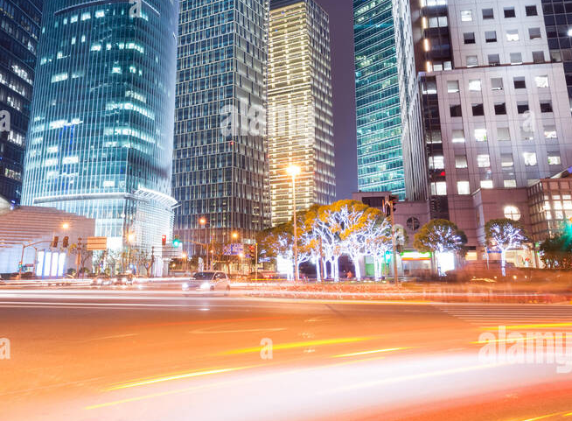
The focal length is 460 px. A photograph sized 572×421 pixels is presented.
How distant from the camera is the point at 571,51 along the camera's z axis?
72.9 meters

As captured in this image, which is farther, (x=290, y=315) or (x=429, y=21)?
(x=429, y=21)

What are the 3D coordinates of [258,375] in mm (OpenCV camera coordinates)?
(-595, 3389, 10105)

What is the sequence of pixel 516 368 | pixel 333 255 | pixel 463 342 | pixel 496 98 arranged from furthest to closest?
pixel 496 98, pixel 333 255, pixel 463 342, pixel 516 368

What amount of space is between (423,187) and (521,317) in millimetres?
59476

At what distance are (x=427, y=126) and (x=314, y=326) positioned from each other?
6142 centimetres

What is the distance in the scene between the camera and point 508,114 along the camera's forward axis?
7143cm

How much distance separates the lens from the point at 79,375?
32.3 ft

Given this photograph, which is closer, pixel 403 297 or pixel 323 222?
pixel 403 297

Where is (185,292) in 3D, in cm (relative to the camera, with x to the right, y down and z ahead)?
(-820, 651, 3827)

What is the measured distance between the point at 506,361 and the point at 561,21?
267ft

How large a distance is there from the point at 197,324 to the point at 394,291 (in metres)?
22.0

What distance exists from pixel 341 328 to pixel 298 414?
1056 centimetres

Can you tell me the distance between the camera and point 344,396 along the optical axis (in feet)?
27.9

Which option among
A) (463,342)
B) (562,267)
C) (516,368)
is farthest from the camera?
(562,267)

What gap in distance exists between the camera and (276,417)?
7279mm

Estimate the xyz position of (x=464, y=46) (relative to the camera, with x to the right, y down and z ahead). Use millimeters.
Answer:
(29466, -27212, 75161)

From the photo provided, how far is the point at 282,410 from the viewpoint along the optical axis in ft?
24.9

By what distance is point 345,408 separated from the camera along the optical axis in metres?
7.81

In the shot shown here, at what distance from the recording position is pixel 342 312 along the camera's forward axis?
2439 cm

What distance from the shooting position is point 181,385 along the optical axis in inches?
358

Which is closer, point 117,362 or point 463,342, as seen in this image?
point 117,362

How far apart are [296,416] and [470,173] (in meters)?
70.3
